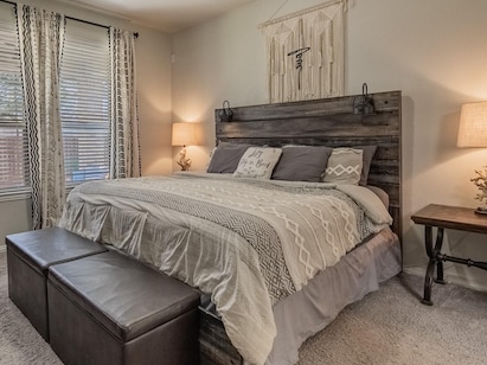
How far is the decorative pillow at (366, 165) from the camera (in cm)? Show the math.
Opposite edges: (360, 146), (366, 185)
Physical span ≈ 33.2 cm
Span in the image = sqrt((366 - 360)^2 + (185 - 146)^2) = 39 px
Focal length ≈ 330 px
Depth = focal length * physical span / span in the image = 330 * 33.2 / 39 = 280.9 cm
